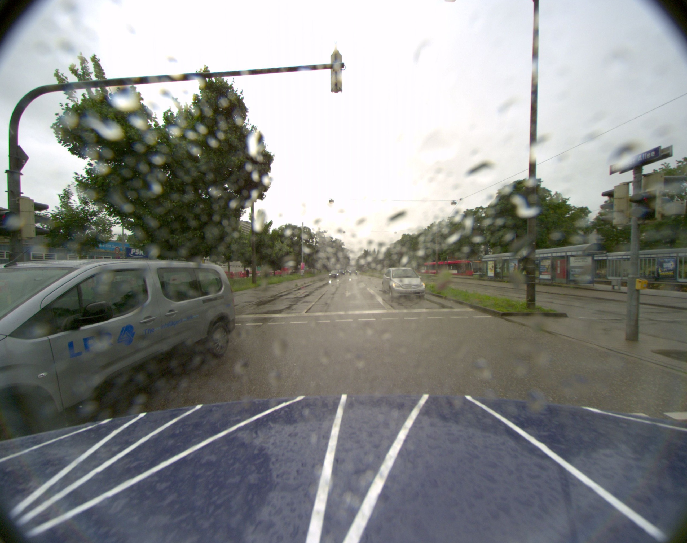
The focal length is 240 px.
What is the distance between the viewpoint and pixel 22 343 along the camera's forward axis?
1903 millimetres

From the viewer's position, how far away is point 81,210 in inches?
603

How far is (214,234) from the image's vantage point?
47.0 feet

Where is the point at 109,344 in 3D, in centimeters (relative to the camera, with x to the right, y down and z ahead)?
(-245, 72, 250)

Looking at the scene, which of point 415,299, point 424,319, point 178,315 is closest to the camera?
point 178,315

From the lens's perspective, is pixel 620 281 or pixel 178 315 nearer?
pixel 178 315

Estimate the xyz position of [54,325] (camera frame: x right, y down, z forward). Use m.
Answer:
(-2.55, 0.45, 2.12)

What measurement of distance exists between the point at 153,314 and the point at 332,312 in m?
6.91

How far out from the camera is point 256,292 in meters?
17.9

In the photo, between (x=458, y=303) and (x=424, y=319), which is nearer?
(x=424, y=319)

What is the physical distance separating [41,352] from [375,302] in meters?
10.6

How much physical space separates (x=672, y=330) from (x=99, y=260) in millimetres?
47525

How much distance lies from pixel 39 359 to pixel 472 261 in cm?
5002

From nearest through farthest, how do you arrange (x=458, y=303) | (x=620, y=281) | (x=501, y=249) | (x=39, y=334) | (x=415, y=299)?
(x=39, y=334), (x=458, y=303), (x=415, y=299), (x=620, y=281), (x=501, y=249)

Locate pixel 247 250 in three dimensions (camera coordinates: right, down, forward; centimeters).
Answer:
(-1356, -325, 3347)

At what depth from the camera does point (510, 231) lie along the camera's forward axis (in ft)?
153

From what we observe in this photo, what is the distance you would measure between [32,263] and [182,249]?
87.5ft

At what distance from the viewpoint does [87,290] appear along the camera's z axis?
2.42 metres

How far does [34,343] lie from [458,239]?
68.7 meters

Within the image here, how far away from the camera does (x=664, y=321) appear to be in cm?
757

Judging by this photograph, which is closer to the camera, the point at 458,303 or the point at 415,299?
the point at 458,303

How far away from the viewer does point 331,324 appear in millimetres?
7618

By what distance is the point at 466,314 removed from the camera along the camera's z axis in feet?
27.7
